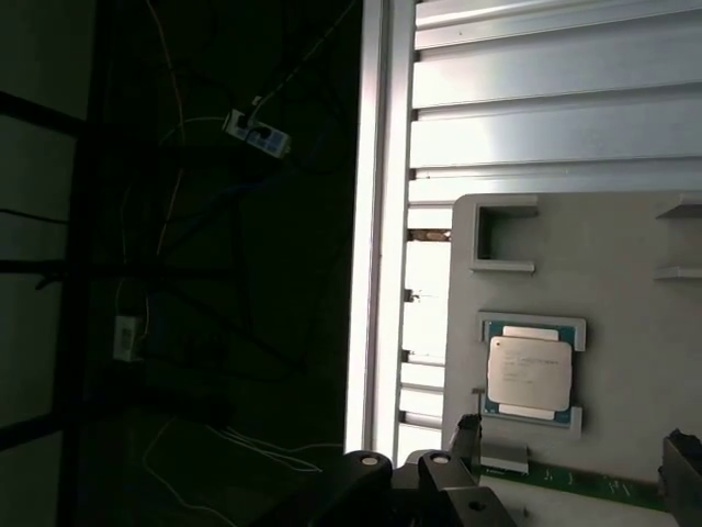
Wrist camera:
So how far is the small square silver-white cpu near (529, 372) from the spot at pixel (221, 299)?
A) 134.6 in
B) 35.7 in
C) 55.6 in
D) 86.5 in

C

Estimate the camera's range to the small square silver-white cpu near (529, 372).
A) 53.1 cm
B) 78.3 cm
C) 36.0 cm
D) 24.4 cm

D

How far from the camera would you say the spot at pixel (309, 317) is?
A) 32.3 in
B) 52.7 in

B

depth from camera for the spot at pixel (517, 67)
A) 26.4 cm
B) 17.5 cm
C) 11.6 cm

A

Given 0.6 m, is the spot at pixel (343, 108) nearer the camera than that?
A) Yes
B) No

B

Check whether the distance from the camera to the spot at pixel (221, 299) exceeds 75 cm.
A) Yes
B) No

A

